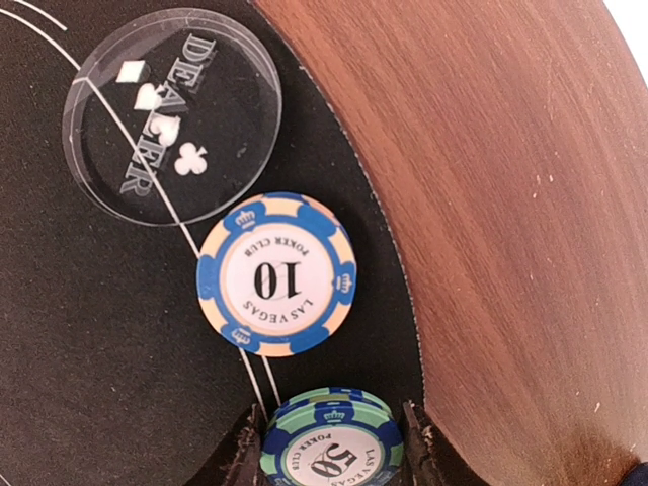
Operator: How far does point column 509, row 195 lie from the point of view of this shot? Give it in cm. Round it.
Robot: 11 centimeters
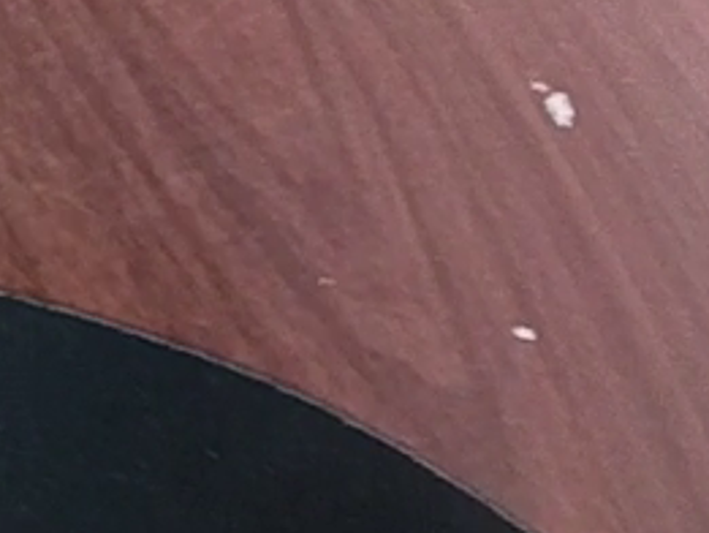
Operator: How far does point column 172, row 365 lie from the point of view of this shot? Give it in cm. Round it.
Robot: 15 centimeters
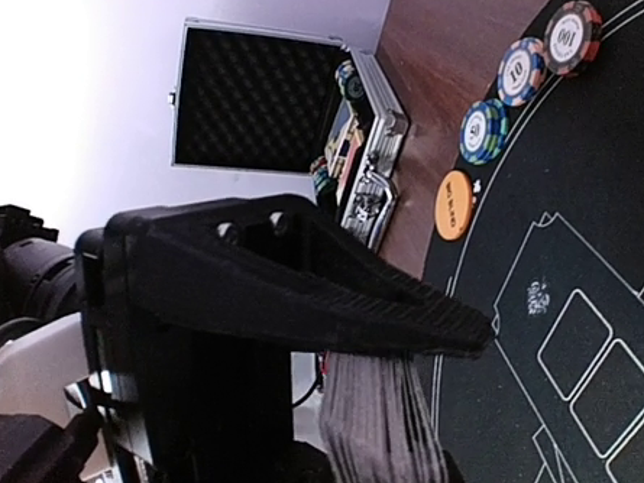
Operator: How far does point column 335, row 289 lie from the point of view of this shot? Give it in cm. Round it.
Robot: 10 centimeters
